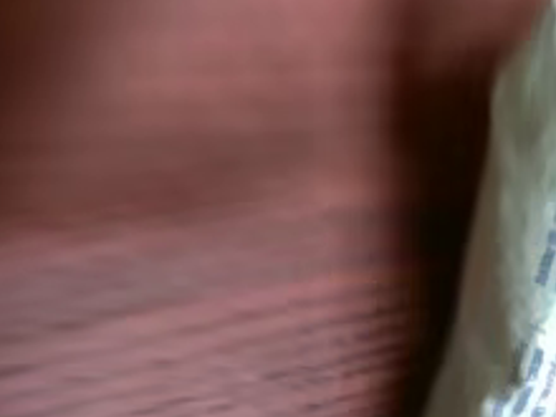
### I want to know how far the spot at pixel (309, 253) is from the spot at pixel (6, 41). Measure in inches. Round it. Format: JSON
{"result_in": 2}

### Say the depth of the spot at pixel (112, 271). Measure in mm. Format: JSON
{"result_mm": 116}

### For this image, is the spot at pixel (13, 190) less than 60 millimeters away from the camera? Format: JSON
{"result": false}

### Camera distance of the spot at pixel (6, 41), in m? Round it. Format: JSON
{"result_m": 0.10}

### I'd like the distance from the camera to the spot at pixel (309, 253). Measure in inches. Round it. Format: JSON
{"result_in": 5}

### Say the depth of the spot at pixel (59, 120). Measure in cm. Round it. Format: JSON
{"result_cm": 11}

